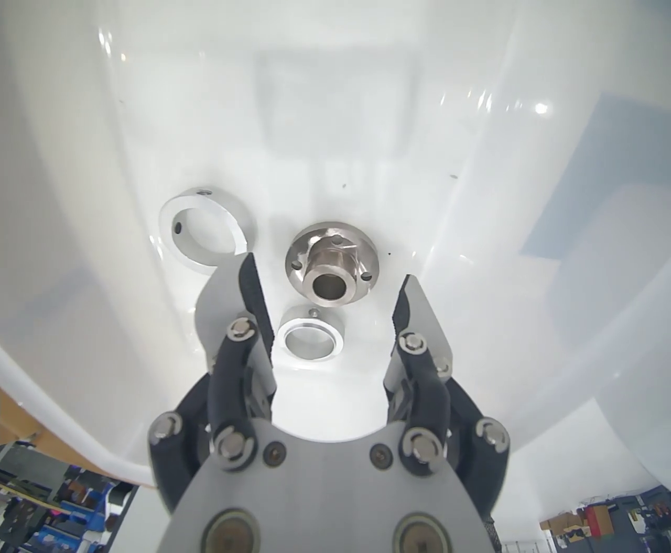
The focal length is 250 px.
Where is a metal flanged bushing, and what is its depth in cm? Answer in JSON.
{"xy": [332, 264], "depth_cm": 12.9}
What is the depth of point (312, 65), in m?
0.10
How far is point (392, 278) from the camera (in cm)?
15.8
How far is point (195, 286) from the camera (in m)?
0.18
